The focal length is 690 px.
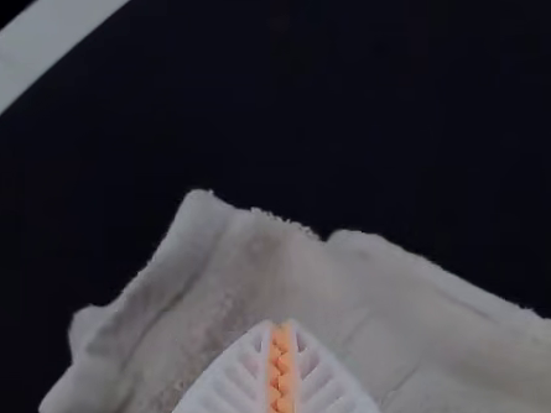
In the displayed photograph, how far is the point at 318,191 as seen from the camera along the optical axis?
29.8cm

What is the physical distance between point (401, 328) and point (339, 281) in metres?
0.03

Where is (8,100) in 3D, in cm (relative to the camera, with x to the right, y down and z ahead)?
(-22.4, -9.0, 52.8)

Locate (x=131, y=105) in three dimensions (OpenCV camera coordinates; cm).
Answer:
(-9.2, -6.5, 42.7)

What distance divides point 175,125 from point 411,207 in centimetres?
17.0

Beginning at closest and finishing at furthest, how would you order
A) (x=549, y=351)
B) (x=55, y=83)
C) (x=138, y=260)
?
(x=549, y=351), (x=138, y=260), (x=55, y=83)

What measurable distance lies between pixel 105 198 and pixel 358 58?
0.16 metres

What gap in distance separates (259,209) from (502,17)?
0.543 feet

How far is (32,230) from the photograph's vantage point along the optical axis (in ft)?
1.24

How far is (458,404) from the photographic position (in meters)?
0.20

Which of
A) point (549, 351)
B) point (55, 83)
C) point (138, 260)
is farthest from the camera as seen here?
point (55, 83)

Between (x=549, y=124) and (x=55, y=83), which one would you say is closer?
(x=549, y=124)

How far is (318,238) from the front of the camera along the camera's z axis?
27.2 centimetres

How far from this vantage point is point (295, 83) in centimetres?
36.5

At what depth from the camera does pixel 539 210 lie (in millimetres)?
240

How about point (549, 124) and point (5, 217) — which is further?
point (5, 217)

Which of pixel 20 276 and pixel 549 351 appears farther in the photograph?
pixel 20 276

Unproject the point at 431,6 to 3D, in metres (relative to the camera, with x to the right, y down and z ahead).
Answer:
(0.088, -0.114, 0.364)

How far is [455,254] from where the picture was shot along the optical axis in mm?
243

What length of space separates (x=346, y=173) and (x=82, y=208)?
0.514 feet

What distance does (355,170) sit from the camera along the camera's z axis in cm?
29.8

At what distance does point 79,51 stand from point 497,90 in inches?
14.31

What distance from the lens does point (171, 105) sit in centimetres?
40.5
